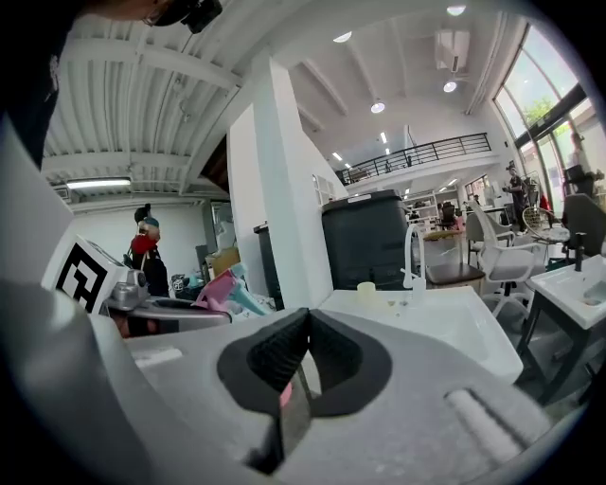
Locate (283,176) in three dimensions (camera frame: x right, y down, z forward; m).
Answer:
(-0.109, -0.319, 0.684)

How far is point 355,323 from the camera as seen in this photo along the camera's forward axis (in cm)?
7.8

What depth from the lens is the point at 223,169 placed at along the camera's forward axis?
2.341 meters

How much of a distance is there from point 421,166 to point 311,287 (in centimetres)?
585.9

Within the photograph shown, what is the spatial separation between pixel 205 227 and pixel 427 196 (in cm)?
684.5

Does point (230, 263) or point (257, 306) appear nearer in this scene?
point (257, 306)

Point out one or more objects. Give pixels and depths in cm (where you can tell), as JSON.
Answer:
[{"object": "faucet", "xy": [411, 253]}, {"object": "pink spray bottle", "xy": [219, 288], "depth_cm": 15.6}, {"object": "pale cup", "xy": [365, 290], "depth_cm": 63.5}, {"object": "dark cabinet", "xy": [365, 242], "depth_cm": 81.8}, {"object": "white sink", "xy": [455, 326]}]

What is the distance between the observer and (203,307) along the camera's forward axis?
13.6 centimetres

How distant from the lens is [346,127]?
4.741 m

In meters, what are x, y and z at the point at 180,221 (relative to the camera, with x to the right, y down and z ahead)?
(-3.216, -0.481, 2.991)

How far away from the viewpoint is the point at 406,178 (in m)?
4.251

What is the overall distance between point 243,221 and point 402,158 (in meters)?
5.996

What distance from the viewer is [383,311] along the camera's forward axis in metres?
0.537

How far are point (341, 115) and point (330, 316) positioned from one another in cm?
672.3

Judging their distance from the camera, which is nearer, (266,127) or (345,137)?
(266,127)

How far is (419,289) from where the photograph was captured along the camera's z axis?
19.46 inches

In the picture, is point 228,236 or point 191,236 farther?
point 191,236

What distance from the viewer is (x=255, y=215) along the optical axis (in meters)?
1.601
